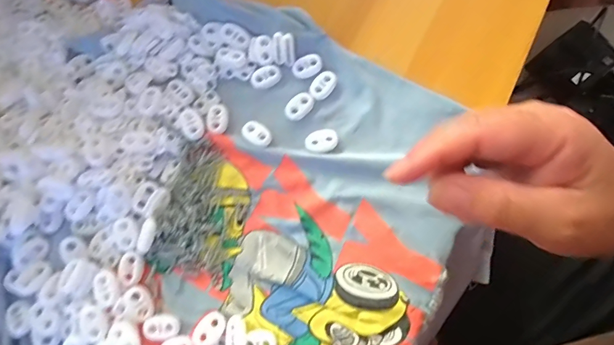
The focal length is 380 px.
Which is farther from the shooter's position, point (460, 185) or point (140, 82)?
point (140, 82)

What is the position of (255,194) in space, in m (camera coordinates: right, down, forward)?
(-0.035, 0.015, 0.263)

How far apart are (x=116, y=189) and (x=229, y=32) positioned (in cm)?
13.5

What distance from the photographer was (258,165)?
267 mm

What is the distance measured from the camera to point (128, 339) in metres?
0.232

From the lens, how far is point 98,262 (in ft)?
0.830

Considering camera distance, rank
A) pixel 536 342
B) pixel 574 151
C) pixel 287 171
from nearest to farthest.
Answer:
pixel 574 151 → pixel 287 171 → pixel 536 342

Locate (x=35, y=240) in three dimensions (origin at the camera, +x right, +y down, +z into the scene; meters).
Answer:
(-0.181, 0.045, 0.256)

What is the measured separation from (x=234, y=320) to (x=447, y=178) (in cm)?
15.4

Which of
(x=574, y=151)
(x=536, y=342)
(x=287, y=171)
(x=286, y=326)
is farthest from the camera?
(x=536, y=342)

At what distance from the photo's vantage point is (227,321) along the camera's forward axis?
9.45 inches

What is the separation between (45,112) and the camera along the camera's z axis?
271mm

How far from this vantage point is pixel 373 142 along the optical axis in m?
0.266

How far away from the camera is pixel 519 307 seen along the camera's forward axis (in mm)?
353

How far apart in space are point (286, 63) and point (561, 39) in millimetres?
410

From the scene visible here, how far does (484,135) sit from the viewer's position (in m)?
0.162

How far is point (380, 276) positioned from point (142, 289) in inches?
5.99

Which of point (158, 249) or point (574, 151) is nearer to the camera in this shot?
point (574, 151)

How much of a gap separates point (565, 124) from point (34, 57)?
1.099ft

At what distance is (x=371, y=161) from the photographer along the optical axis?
261 mm

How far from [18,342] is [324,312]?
19.1cm

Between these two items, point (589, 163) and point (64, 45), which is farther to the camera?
point (64, 45)

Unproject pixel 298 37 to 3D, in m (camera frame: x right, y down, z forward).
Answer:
(-0.007, -0.098, 0.279)
